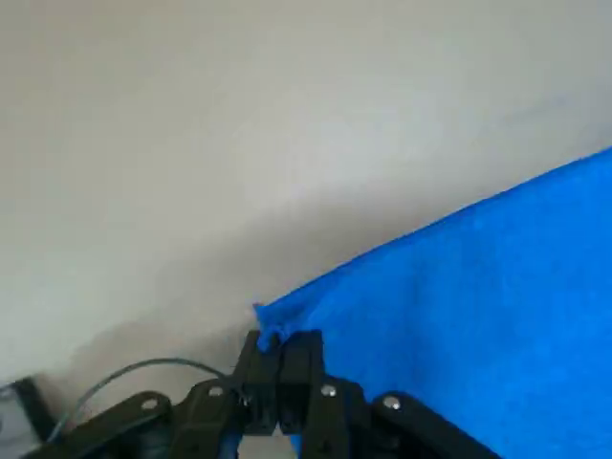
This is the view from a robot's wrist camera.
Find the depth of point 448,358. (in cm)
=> 22.2 centimetres.
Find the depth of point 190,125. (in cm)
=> 23.3 centimetres.
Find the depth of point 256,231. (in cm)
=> 23.4 centimetres.
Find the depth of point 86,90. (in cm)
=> 23.8 centimetres.
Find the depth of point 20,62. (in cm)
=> 24.1 centimetres.
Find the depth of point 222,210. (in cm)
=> 23.6 centimetres.
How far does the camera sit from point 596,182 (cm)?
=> 20.6 centimetres.
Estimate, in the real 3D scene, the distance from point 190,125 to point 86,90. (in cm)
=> 7.4 centimetres.
